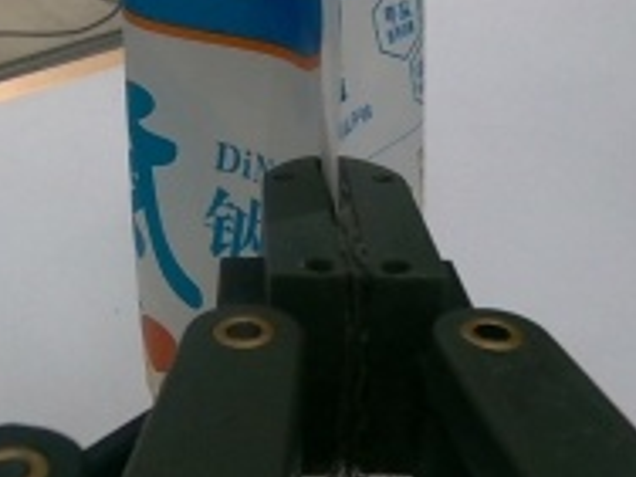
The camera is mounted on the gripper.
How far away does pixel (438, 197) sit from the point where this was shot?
about 0.313 m

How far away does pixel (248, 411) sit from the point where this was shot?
about 0.066 m

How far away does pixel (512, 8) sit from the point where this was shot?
about 0.463 m

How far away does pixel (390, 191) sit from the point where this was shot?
about 0.112 m

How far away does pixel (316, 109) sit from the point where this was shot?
about 0.124 m

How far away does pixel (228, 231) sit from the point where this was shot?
about 0.152 m

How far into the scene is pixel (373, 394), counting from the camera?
about 0.090 m

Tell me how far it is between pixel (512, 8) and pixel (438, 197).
about 0.208 m

